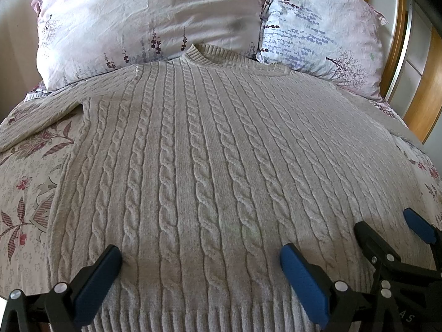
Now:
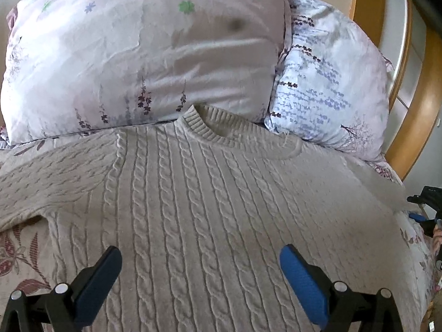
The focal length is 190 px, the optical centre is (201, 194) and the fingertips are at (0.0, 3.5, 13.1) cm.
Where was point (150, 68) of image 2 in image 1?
[157, 20]
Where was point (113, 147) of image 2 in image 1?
[133, 72]
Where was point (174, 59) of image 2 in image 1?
[175, 13]
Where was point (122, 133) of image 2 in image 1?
[139, 65]
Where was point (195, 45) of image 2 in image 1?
[189, 3]
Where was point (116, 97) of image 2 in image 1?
[134, 42]
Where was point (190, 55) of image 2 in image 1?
[185, 9]
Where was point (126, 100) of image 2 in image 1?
[142, 43]
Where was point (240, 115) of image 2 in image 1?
[232, 50]
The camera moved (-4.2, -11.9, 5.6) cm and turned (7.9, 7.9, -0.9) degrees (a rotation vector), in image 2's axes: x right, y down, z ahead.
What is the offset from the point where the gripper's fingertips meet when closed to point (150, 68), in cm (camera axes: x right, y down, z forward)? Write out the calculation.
In image 1: (157, 20)
Lens distortion: too large to triangulate
Depth ≈ 20.0 cm
Right of the camera ≈ -6.7 cm
Down from the camera ≈ -16.3 cm
From the fingertips = (right, down, depth) - fingertips = (-6.7, -16.3, 20.0) - (0.0, 3.5, 13.1) = (-6.7, -19.8, 6.9) cm
Would the fingertips close on that exact spot? no
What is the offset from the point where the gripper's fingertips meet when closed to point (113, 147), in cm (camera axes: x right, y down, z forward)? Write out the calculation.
In image 1: (133, 72)
Lens distortion: too large to triangulate
Depth ≈ 22.3 cm
Right of the camera ≈ -11.5 cm
Down from the camera ≈ -6.1 cm
From the fingertips = (right, down, depth) - fingertips = (-11.5, -6.1, 22.3) - (0.0, 3.5, 13.1) = (-11.5, -9.6, 9.2) cm
Would the fingertips close on that exact spot? no
